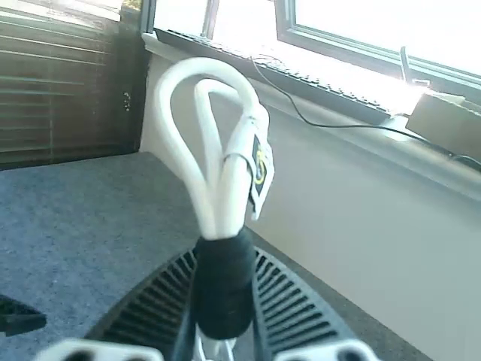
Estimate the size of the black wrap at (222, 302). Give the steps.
True size ≈ 3.1 cm
Edge pixels: (221, 339), (225, 239)
Size in the image = √((225 - 221)² + (339 - 239)²) = 100 px
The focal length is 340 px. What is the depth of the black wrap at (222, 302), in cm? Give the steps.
Depth = focal length · true size / size in the image = 340 · 3.1 / 100 = 10.5 cm
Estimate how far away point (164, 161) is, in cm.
79.5
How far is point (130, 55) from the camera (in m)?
0.73
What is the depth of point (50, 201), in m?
0.57
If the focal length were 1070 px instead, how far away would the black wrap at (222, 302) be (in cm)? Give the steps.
Depth = focal length · true size / size in the image = 1070 · 3.1 / 100 = 33.2 cm
